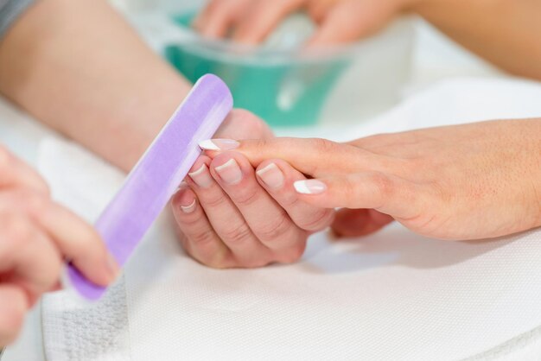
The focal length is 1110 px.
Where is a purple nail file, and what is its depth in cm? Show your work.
Pixel: (157, 174)
Endpoints: (79, 292), (221, 81)
Size in the image = sqrt((221 - 79)**2 + (292 - 81)**2) = 254 px
True size ~ 15.5 cm
Distance = focal length * true size / size in the image = 1110 * 15.5 / 254 = 67.7 cm
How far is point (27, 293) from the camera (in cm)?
61.0
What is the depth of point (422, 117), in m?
0.936
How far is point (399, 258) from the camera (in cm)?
80.1
